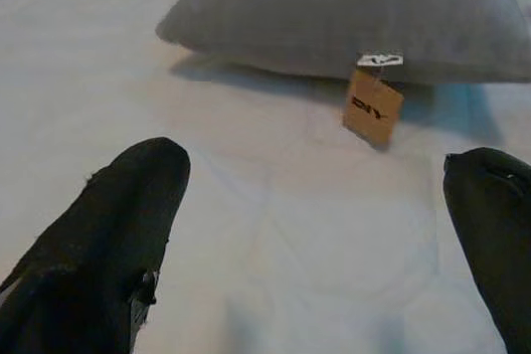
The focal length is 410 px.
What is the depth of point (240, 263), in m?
0.248
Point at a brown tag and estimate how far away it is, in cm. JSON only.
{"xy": [373, 107], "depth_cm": 28.9}
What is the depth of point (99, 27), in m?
0.425
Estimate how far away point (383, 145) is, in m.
0.299
